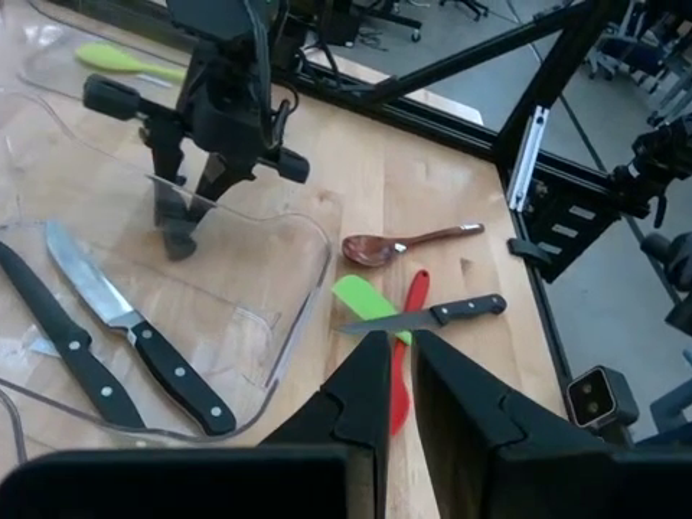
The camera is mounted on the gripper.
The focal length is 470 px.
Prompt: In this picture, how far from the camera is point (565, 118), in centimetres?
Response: ~328.6 cm

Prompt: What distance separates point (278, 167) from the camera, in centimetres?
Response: ~39.2 cm

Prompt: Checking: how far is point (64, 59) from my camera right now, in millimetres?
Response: ~511 mm

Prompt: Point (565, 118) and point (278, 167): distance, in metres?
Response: ~3.441 m

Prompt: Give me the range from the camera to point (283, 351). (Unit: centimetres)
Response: ~35.2 cm

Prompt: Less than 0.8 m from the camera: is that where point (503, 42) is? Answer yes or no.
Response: yes

